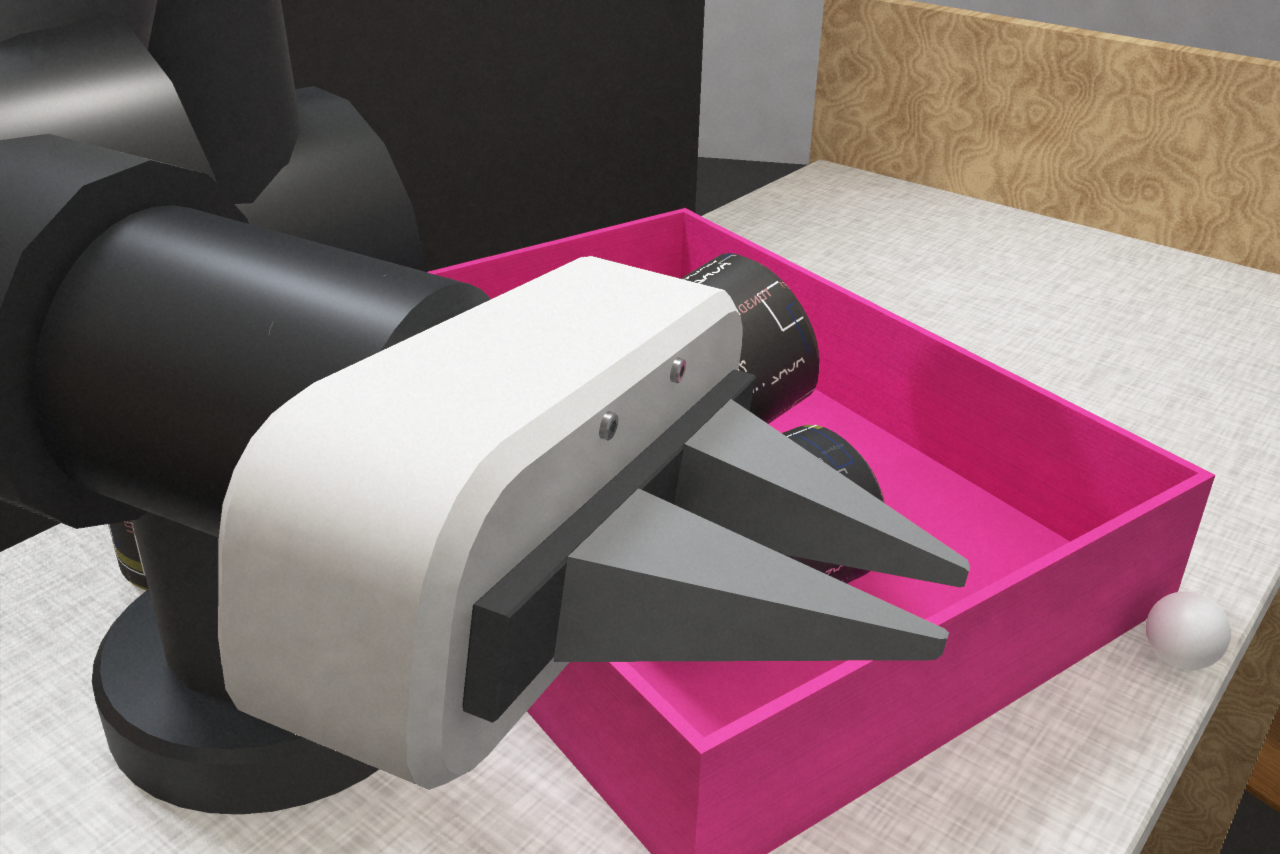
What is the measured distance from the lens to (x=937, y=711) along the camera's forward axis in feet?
1.605

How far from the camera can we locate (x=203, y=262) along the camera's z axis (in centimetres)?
23.1

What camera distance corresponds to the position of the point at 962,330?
33.16 inches

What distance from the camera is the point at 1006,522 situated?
0.640 meters

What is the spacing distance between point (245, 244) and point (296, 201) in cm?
16.1

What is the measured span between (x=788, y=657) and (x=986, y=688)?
34.2 centimetres

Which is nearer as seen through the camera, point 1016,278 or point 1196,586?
point 1196,586

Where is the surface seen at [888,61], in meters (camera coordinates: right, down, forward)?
(0.221, -0.324, 1.068)

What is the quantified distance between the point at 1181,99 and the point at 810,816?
2.329 feet

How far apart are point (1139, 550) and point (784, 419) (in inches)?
9.48

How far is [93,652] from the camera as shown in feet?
1.787

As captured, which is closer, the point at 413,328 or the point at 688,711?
the point at 413,328

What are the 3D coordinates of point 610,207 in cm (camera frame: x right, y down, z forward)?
(-2.9, -21.4, 117.5)

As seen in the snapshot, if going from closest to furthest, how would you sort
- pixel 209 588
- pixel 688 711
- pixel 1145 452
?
pixel 209 588, pixel 688 711, pixel 1145 452

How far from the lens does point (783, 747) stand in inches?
16.91

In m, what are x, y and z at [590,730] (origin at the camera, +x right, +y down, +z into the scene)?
(-0.019, 0.118, 0.469)

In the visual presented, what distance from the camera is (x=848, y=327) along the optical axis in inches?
28.28

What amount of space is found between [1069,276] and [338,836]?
0.700 meters

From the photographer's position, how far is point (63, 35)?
0.896 ft

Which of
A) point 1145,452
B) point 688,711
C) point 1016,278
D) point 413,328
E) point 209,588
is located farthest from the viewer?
point 1016,278

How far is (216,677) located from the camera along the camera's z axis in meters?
0.467
